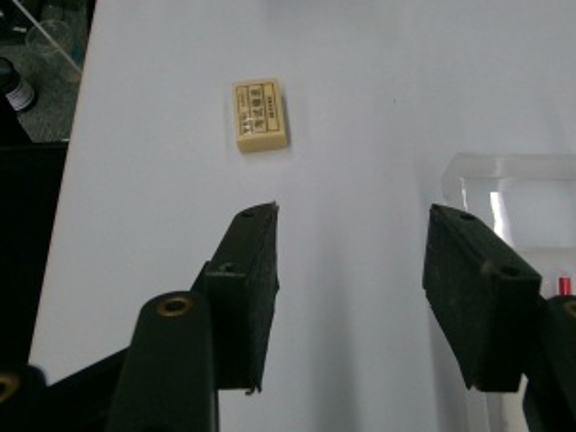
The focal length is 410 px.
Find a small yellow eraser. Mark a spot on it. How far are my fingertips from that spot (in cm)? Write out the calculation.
Where the fingertips would meet: pixel (343, 229), depth ~ 11.2 cm
Small yellow eraser: pixel (257, 94), depth ~ 19.7 cm
Ahead = object depth - fingertip depth = 19.7 - 11.2 = 8.5 cm
Right of the fingertips ~ -3.4 cm
Down from the fingertips ~ -5.9 cm
Total distance = sqrt(ahead**2 + right**2 + down**2) = sqrt(8.5**2 + (-3.4)**2 + (-5.9)**2) = 10.9 cm
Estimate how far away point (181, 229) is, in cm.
18.4
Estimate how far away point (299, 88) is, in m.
0.213
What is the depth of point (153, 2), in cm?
23.5
